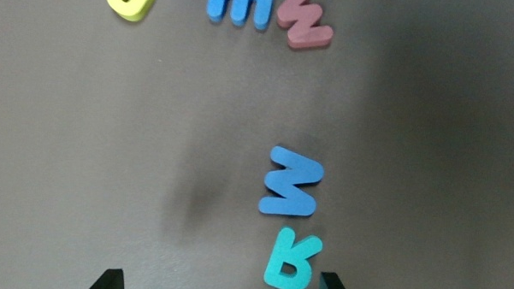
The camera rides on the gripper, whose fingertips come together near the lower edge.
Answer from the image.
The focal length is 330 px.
lateral and vertical end effector move to the teal letter at (290, 253) - right by 0.037 meters; up by 0.009 meters
fingertip advance needed to reach the teal letter at (290, 253) - 0.024 meters
